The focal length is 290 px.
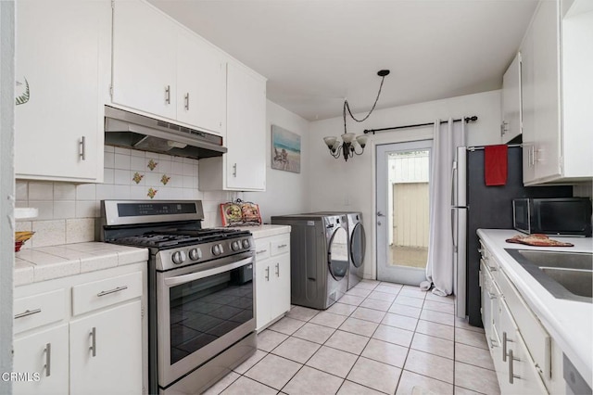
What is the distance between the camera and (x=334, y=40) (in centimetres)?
228

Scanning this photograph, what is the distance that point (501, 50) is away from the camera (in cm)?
243

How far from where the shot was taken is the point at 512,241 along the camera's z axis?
1.87 meters

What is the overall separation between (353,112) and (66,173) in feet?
11.4

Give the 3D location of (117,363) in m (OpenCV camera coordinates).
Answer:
(-0.90, 0.83, 1.43)

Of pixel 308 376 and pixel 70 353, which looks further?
pixel 308 376

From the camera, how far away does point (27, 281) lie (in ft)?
3.74

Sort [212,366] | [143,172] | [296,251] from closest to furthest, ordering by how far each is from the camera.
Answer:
[212,366], [143,172], [296,251]

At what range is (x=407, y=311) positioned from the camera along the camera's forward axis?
9.87 ft

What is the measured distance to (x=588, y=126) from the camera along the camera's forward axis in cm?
148

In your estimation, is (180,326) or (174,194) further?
(174,194)

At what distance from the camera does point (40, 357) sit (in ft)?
3.86

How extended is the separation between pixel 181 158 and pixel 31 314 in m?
1.56

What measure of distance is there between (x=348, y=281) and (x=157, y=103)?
9.45ft

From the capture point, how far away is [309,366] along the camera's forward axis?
204 centimetres

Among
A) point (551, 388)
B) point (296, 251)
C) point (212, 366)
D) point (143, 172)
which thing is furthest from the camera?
point (296, 251)

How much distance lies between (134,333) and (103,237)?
658 mm

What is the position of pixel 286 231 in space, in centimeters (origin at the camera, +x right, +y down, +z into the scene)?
(-10, 34, 288)

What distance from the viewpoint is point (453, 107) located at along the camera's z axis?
355 cm

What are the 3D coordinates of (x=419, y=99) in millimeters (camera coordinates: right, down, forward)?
(1559, -1241, 3625)

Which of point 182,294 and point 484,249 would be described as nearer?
point 182,294

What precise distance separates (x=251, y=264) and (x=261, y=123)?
145cm

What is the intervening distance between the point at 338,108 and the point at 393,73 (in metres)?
1.15
